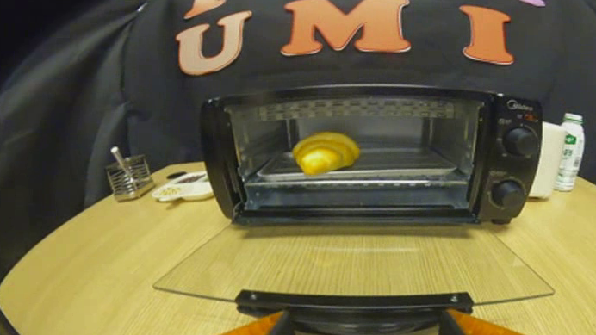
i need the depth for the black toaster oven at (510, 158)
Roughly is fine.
0.22 metres
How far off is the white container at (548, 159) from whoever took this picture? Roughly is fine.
0.29 metres
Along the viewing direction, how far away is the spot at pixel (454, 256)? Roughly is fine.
0.23 metres
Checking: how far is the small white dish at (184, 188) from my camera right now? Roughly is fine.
0.54 metres
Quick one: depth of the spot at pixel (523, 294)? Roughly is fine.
0.15 metres
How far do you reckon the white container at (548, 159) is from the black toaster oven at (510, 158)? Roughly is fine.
0.18 metres
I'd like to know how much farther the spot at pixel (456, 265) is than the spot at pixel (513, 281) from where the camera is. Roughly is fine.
0.05 metres
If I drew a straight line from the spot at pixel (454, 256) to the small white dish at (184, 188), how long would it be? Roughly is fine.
0.50 metres
